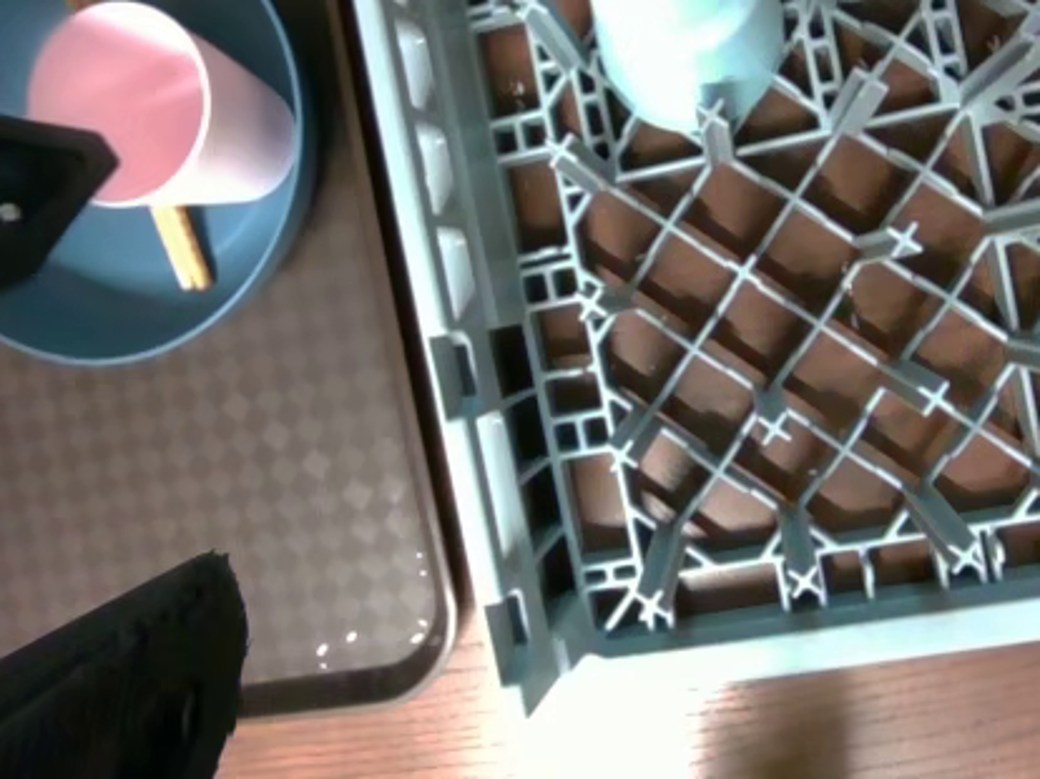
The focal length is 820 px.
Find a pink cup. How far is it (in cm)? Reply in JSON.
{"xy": [131, 79], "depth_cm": 31.9}
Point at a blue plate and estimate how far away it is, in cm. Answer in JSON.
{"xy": [104, 312], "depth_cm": 38.8}
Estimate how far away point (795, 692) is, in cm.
36.9
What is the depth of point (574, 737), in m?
0.385
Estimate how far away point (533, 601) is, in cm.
30.4
